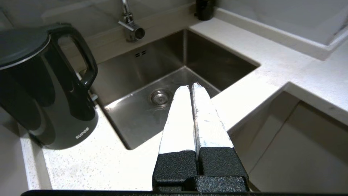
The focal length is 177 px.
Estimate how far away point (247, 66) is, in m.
0.633
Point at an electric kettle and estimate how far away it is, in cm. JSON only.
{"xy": [40, 87], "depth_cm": 29.2}
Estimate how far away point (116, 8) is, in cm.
66.4
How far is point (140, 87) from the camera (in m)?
0.824
